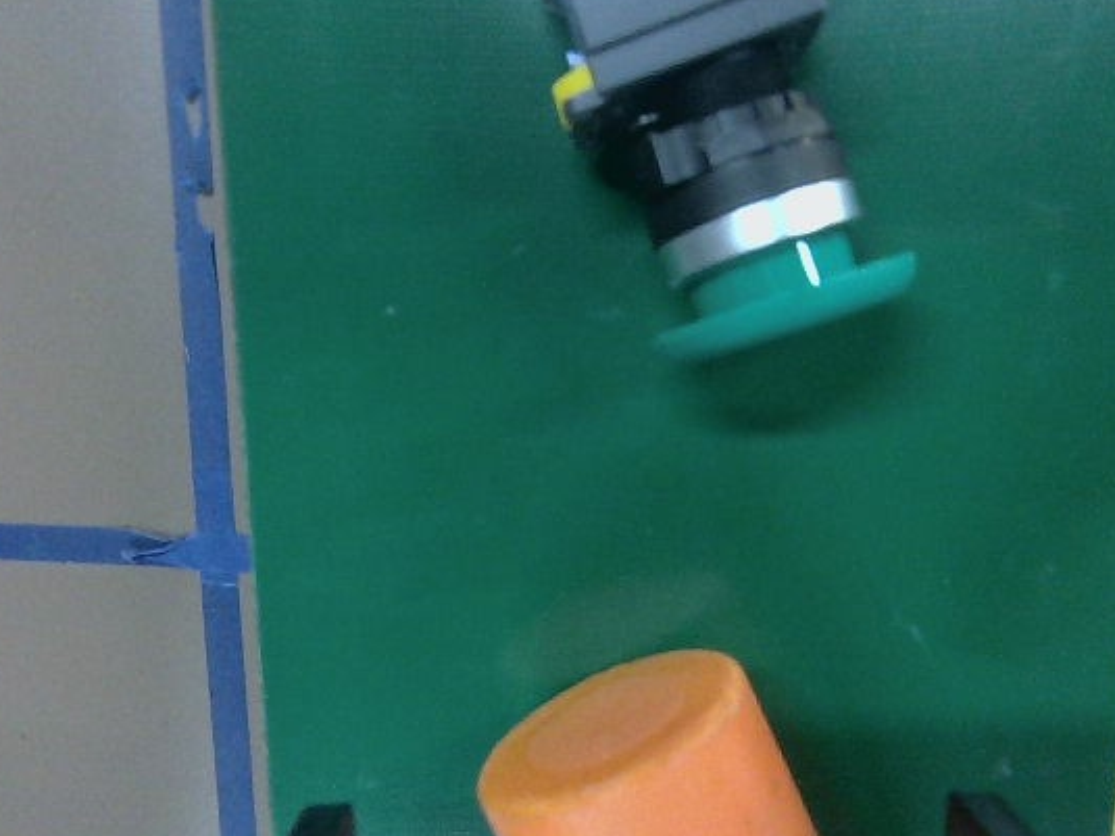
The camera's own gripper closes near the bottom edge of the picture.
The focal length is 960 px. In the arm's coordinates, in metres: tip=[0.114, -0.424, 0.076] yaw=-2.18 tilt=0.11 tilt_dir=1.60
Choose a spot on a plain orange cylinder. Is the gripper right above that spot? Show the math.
Plain orange cylinder: pixel (665, 805)
Where the gripper would land: (646, 827)
Offset right in the picture ≈ 0.003 m
Offset up in the picture ≈ 0.018 m
Picture right, in the arm's axes = (cos(yaw), sin(yaw)) = (cos(-2.18), sin(-2.18)) = (-0.572, -0.820)
Picture up, in the arm's axes = (-sin(yaw), cos(yaw)) = (0.820, -0.572)
Move = offset right · picture right + offset up · picture up = 0.003 · (-0.572, -0.820) + 0.018 · (0.820, -0.572) = (0.013, -0.013) m
New position = tip + move = (0.114, -0.424) + (0.013, -0.013) = (0.127, -0.437) m
Length of the move = √(0.013² + (-0.013)²) = 0.018 m
Lined up (within 0.02 m)? 0.018 < 0.02, so yes
